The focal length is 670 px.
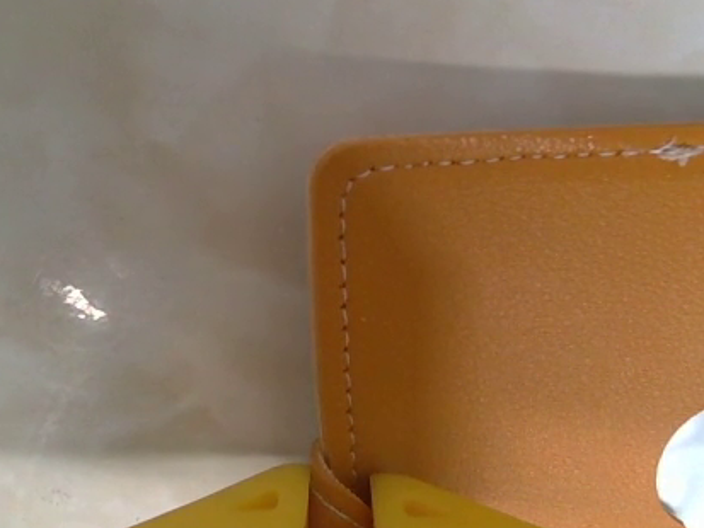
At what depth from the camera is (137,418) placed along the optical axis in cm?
10.0

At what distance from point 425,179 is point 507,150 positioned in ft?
0.034

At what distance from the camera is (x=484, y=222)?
0.272ft

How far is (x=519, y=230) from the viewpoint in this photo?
84 mm

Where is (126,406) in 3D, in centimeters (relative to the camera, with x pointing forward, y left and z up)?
(9.9, 3.3, -2.1)

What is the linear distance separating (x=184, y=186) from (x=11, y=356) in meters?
0.036

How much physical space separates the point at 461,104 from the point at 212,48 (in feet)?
0.106

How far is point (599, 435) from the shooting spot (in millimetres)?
96

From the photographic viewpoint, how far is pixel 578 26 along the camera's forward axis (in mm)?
85

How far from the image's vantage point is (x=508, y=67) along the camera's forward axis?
0.086 metres

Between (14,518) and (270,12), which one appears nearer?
(270,12)

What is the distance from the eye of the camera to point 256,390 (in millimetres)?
100

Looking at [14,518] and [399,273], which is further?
[14,518]

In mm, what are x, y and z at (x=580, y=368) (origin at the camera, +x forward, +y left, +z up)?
(92, -31, -14)

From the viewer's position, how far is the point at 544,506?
0.099m

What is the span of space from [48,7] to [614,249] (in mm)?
76

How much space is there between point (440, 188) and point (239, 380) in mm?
42

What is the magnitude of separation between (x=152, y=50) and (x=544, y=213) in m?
0.052

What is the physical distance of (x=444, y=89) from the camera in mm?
86

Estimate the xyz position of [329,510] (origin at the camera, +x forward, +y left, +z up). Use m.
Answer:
(0.086, 0.003, -0.032)
